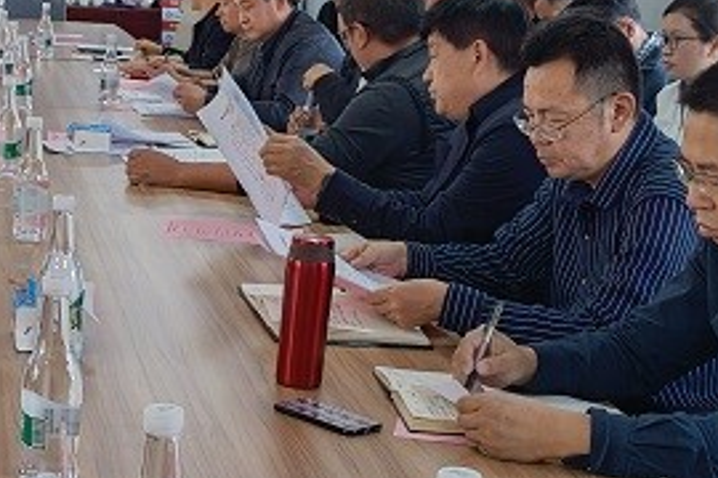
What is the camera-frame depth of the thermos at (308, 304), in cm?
229.3
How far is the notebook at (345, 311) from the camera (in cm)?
266.1
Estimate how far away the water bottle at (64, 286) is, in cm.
237.8
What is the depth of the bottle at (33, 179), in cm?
316.7
